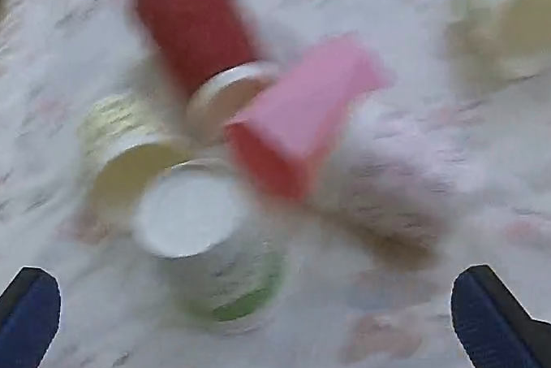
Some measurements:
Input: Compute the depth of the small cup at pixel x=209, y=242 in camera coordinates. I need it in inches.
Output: Roughly 8.4 in.
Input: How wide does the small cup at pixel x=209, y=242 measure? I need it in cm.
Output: Around 5.3 cm across.
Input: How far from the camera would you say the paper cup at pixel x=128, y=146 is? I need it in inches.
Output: Roughly 10.8 in.
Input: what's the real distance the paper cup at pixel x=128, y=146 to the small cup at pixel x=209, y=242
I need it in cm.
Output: Somewhere around 8.9 cm.
